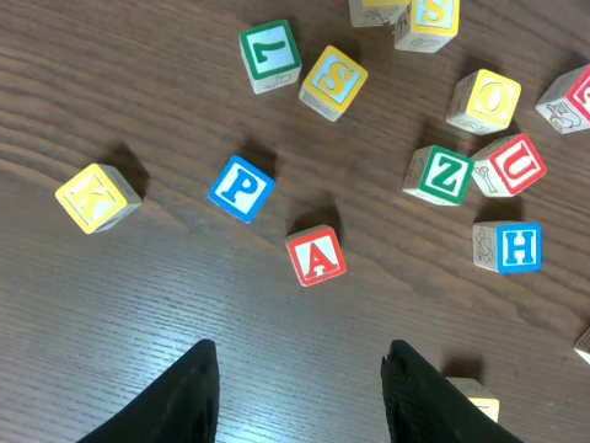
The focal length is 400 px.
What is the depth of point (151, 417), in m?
0.062
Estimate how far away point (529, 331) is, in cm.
29.0
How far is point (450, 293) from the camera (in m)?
0.283
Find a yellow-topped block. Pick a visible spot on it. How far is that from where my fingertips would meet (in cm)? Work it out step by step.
Where the fingertips would meet: pixel (293, 363), depth ≈ 9.5 cm
Yellow-topped block: pixel (100, 198), depth ≈ 22.8 cm
Ahead = object depth − fingertip depth = 22.8 − 9.5 = 13.3 cm
Right of the fingertips ≈ -11.2 cm
Down from the fingertips ≈ -4.7 cm
Distance = √(ahead² + right² + down²) = √(13.3² + (-11.2)² + (-4.7)²) = 18.0 cm
